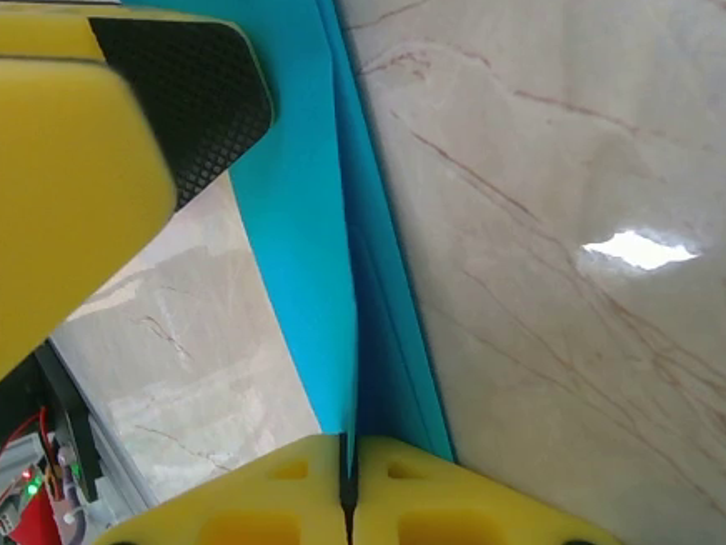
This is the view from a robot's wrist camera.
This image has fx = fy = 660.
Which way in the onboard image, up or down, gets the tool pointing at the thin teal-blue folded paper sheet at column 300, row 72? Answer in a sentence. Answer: To aim directly at the thin teal-blue folded paper sheet at column 300, row 72, the end effector must shift, in its own camera frame, up.
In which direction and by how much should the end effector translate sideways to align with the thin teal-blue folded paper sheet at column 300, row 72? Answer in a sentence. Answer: The side offset from the fingertips to the thin teal-blue folded paper sheet at column 300, row 72 works out to 0.7 cm to the left.
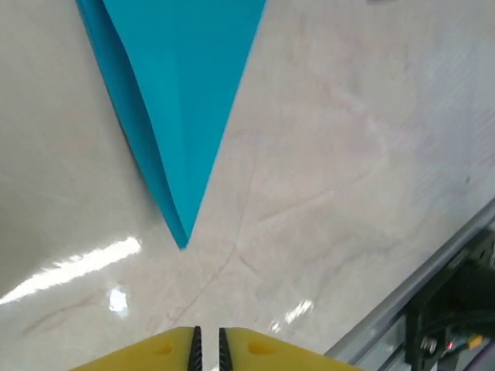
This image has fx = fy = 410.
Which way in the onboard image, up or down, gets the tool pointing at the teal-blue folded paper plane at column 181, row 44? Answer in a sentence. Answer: To aim directly at the teal-blue folded paper plane at column 181, row 44, the end effector must shift, in its own camera frame, up.
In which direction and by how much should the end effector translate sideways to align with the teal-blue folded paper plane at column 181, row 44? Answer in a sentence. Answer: The side offset from the fingertips to the teal-blue folded paper plane at column 181, row 44 works out to 0.9 cm to the left.
